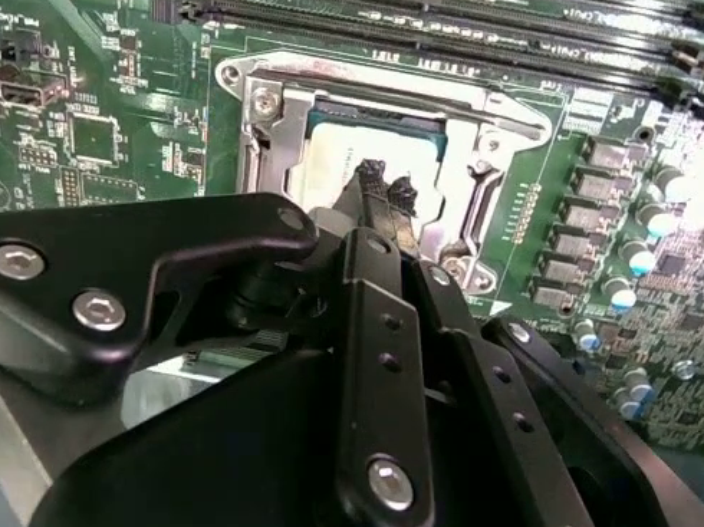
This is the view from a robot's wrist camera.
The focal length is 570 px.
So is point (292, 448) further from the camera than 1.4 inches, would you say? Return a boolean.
true

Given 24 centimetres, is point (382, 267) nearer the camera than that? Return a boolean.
true

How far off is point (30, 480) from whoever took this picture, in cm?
about 6.4 centimetres

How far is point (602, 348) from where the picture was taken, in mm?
about 214 millimetres

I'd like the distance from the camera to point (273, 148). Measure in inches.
about 6.9 inches

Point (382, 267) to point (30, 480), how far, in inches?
about 2.8 inches

